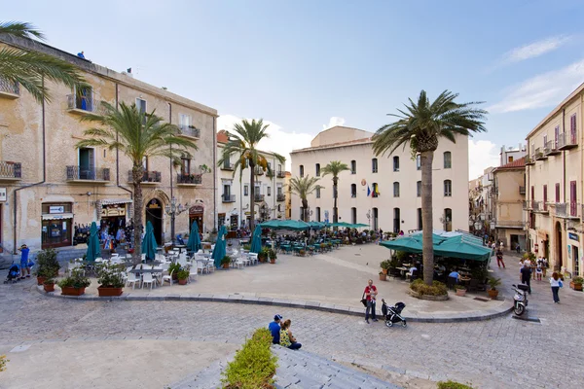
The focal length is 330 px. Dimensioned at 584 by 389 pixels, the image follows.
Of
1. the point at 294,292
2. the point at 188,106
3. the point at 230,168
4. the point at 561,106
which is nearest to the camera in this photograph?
the point at 294,292

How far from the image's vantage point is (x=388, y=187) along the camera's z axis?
4147cm

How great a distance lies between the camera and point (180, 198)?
98.9 feet

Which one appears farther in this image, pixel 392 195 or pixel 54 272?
pixel 392 195

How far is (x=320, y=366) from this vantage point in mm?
6715

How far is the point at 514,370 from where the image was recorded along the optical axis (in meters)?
7.46

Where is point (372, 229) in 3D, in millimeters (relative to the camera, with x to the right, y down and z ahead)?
(10276, 4422, 42719)

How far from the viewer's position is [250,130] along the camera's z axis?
2581 cm

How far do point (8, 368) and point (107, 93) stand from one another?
21.2 m

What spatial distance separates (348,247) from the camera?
28984 mm

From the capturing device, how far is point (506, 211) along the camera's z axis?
34.9m

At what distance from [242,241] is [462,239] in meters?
15.6

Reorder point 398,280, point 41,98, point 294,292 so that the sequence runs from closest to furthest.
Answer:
point 41,98 < point 294,292 < point 398,280

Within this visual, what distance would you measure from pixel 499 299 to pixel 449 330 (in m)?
4.91

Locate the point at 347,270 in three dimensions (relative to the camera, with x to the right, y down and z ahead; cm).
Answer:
(309, 422, 1842)

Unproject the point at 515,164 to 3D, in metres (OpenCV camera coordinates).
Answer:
(23.25, -3.09, 34.75)

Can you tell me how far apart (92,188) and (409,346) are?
2212cm

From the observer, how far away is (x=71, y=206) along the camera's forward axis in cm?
2139

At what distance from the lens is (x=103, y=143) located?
58.4 feet

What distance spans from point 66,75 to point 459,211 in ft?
122

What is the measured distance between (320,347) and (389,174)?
3559cm

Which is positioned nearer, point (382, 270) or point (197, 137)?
point (382, 270)

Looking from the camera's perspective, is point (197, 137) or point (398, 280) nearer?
point (398, 280)
